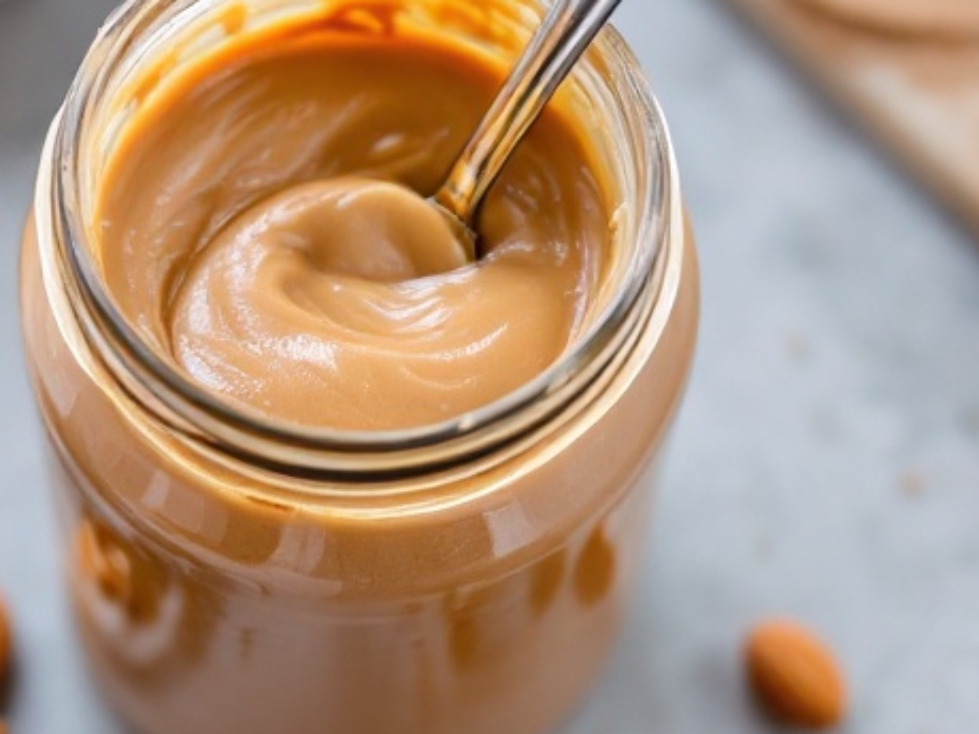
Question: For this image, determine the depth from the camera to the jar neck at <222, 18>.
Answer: Close to 18.1 in.

